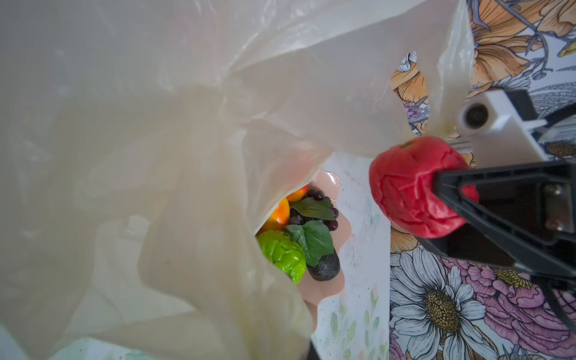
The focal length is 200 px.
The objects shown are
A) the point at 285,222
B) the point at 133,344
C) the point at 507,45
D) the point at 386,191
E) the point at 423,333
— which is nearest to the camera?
the point at 386,191

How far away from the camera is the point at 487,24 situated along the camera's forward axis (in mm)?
407

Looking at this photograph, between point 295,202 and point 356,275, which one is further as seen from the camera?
point 356,275

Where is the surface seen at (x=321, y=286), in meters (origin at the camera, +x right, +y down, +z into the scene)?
(0.068, 0.177, 0.338)

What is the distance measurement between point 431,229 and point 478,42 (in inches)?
21.05

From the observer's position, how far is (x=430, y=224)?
0.138 m

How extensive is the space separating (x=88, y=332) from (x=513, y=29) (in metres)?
0.793

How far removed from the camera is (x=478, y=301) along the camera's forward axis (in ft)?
1.925

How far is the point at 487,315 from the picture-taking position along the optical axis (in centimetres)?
56.8

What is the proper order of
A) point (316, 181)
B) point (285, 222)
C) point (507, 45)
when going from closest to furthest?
point (285, 222) < point (316, 181) < point (507, 45)

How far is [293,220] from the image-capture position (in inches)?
11.27

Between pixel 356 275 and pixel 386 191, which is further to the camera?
pixel 356 275

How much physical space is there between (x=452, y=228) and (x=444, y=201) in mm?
24

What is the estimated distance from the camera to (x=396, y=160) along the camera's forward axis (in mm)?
148

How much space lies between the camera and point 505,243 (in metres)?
0.125

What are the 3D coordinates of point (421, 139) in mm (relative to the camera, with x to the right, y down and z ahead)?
(102, -23, 147)

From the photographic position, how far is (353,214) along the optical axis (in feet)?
1.841

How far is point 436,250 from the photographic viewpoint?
0.186m

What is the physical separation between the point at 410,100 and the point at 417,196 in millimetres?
605

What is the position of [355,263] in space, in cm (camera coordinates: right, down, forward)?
(19.9, 22.4, 54.0)

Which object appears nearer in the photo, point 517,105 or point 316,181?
point 517,105

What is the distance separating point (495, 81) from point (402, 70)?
0.225 m

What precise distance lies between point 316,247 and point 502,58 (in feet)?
1.944
